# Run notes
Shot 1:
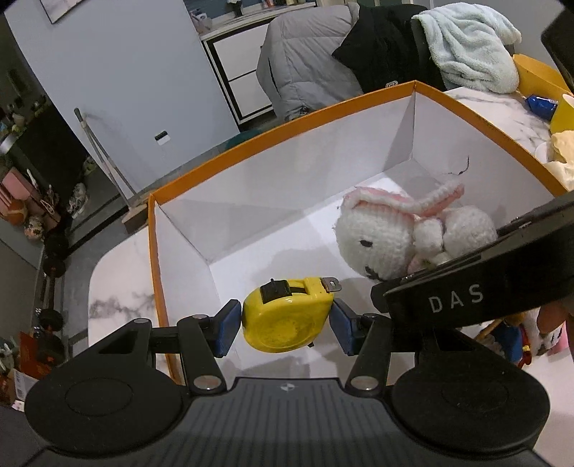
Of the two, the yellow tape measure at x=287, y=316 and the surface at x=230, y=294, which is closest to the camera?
the yellow tape measure at x=287, y=316
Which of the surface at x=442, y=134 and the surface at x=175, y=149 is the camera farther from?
the surface at x=175, y=149
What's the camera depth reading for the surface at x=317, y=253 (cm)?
around 27.0 cm
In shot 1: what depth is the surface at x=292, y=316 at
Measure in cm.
around 13.5 cm
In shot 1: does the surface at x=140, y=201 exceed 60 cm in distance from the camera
yes
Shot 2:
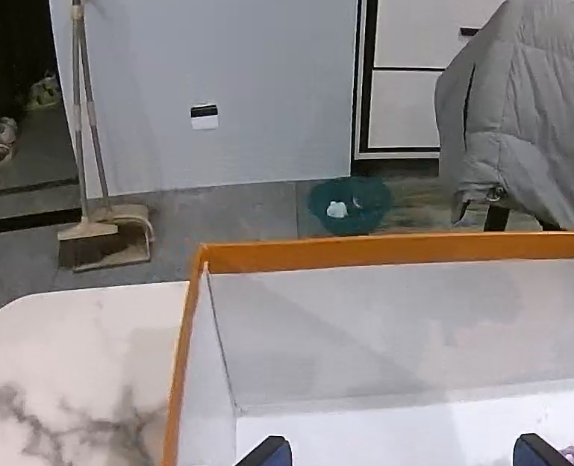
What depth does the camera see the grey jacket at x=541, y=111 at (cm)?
around 71.1 cm
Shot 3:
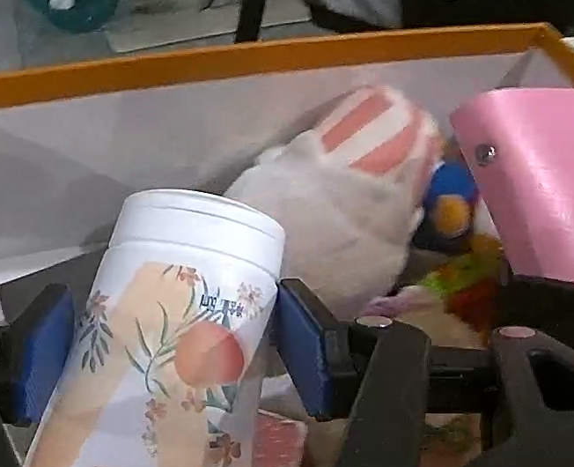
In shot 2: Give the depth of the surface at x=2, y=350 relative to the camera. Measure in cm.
around 36.2 cm
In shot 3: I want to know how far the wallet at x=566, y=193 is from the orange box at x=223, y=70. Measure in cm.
around 14.2 cm
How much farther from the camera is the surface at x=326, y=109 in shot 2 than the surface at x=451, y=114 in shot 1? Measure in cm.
151.5 cm
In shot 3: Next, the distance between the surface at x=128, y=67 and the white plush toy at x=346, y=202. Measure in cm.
around 9.7 cm
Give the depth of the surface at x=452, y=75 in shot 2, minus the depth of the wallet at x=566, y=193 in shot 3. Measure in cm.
71.3 cm
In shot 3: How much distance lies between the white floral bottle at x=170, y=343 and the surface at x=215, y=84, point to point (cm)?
around 14.7 cm
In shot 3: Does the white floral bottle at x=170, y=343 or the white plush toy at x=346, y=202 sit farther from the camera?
the white plush toy
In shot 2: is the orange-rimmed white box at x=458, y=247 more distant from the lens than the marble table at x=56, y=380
no
